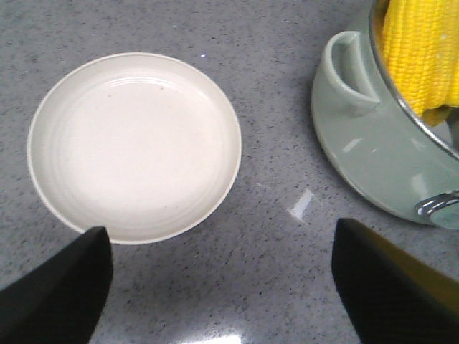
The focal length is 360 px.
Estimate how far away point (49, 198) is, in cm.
30.3
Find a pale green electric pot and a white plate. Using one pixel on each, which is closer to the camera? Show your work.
Pale green electric pot: at (400, 161), depth ≈ 29.5 cm
White plate: at (134, 142), depth ≈ 35.1 cm
Depths: 29.5 < 35.1
Closer: pale green electric pot
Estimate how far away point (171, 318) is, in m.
0.309
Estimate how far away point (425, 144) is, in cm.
27.0
